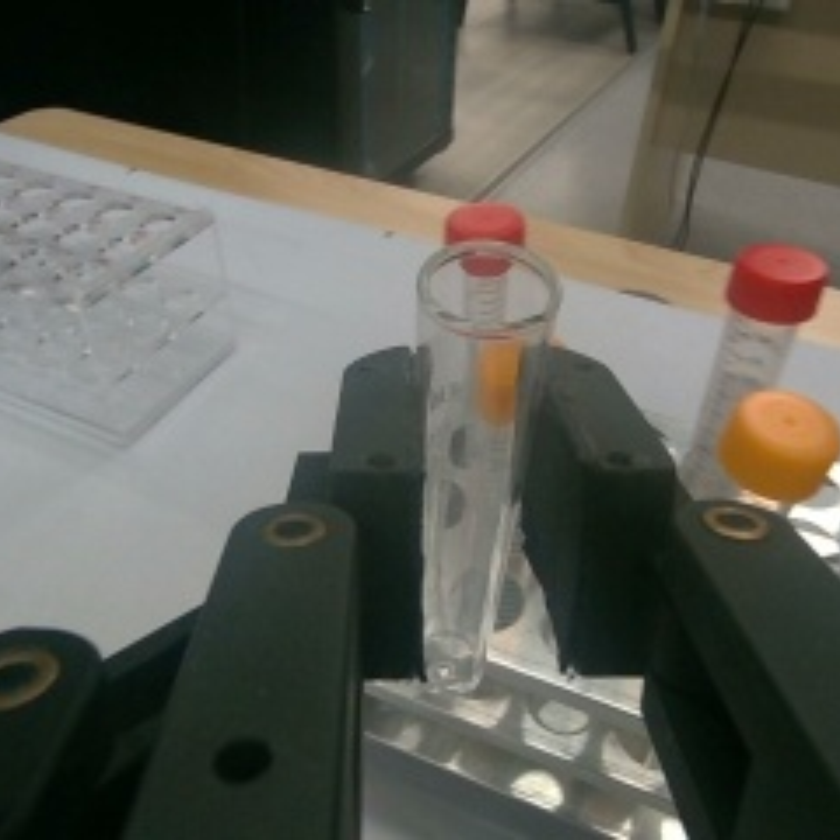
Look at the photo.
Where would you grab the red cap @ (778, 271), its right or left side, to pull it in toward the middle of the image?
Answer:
left
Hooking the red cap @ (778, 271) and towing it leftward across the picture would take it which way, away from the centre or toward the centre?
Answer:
toward the centre
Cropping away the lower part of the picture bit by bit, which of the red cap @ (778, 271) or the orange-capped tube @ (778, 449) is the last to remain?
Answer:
the red cap
